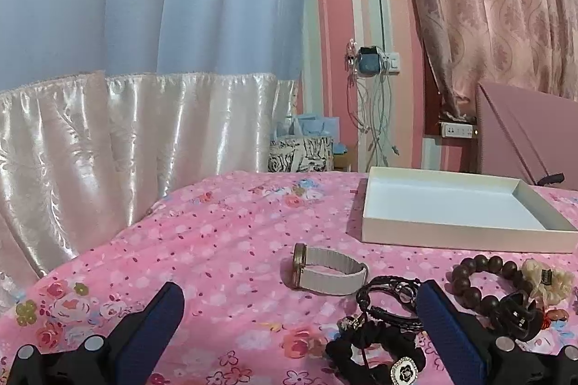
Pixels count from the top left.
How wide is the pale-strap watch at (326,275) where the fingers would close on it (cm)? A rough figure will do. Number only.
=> 7
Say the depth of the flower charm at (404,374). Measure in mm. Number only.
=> 153
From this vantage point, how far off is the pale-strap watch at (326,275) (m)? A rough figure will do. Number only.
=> 0.25
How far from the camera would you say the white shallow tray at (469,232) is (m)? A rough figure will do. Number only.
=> 0.29
